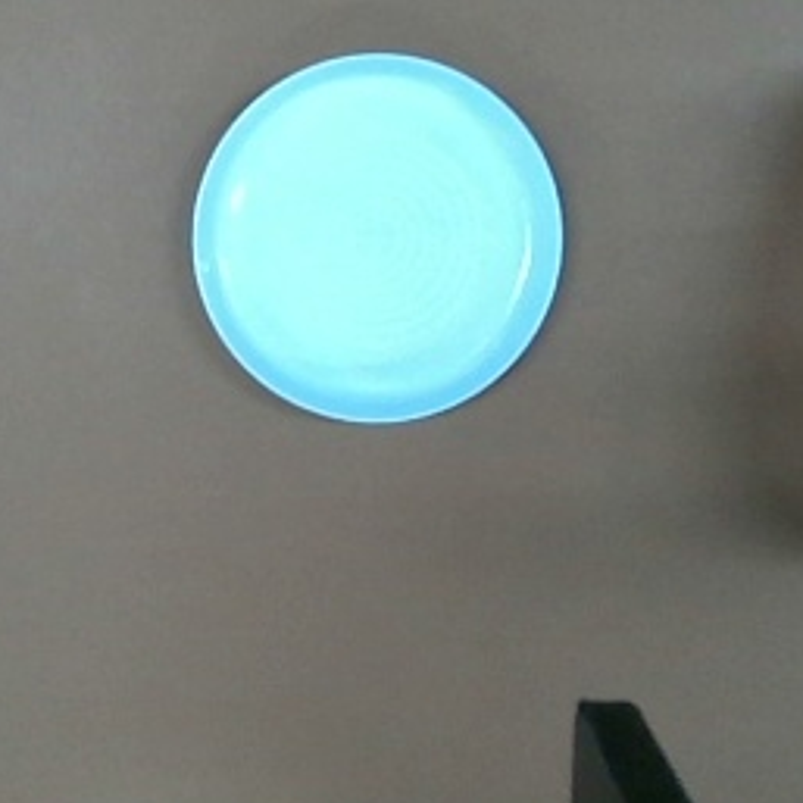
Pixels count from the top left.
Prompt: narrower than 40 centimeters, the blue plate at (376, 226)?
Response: Yes.

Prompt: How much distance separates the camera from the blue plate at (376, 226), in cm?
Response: Its depth is about 62.4 centimeters.

